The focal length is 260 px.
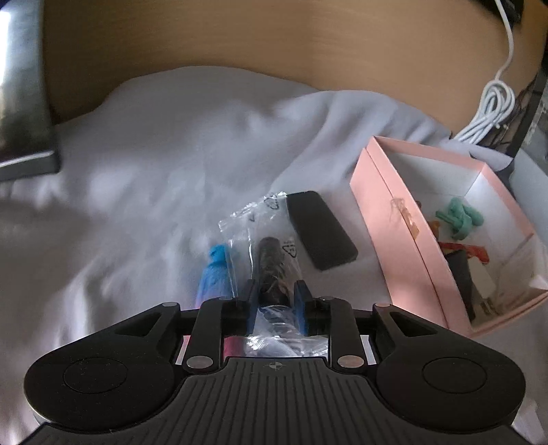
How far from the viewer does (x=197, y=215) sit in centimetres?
22.3

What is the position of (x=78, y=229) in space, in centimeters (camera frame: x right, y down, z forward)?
(-18.5, 0.2, 18.8)

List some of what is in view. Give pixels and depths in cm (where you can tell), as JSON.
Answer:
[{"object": "rumpled white cloth", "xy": [154, 164], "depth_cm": 20.1}, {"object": "blue-and-red tube", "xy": [214, 270]}, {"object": "dark monitor", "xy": [24, 103]}, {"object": "pink box", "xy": [394, 233], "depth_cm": 19.0}, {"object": "coiled white cable", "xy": [490, 113]}]

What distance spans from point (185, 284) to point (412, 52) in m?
0.352

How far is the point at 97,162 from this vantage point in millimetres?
183

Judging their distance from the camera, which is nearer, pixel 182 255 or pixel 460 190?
pixel 182 255

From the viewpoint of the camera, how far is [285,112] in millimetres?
225

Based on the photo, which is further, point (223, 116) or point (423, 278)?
point (223, 116)

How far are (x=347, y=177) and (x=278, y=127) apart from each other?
98 millimetres

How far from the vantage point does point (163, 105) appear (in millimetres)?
187

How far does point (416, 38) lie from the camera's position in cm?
21.3

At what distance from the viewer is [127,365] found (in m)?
0.053

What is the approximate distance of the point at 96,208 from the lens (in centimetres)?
20.0

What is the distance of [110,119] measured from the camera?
0.567ft

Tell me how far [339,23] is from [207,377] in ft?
1.019

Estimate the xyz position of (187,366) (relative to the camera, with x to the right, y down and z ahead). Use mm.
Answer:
(-23, 37, 57)

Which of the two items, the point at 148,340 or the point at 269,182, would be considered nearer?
the point at 148,340

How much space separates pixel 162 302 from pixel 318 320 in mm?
120
